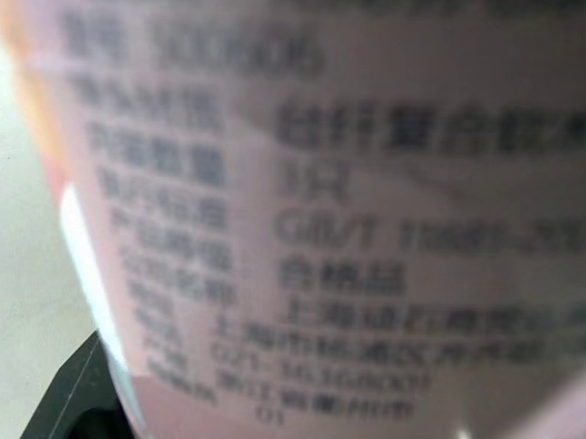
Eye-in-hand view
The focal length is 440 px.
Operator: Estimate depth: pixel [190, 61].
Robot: 5.2 centimetres
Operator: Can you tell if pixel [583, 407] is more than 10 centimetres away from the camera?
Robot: no
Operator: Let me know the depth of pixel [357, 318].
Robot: 5.6 centimetres
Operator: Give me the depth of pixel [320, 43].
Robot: 4.9 centimetres
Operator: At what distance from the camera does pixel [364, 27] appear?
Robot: 4.8 centimetres
